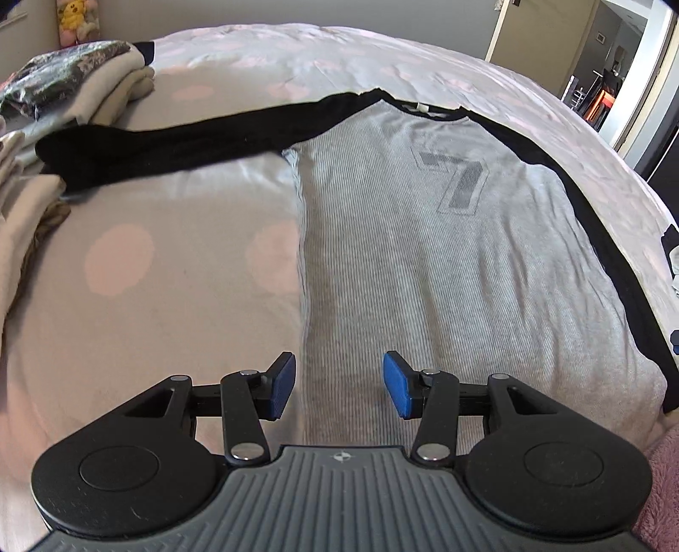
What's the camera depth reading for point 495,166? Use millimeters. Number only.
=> 365
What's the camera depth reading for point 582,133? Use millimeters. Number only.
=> 615
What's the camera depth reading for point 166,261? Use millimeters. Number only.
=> 218
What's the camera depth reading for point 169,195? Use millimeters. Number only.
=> 258
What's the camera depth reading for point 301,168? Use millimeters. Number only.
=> 292
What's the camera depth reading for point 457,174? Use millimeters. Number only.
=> 336
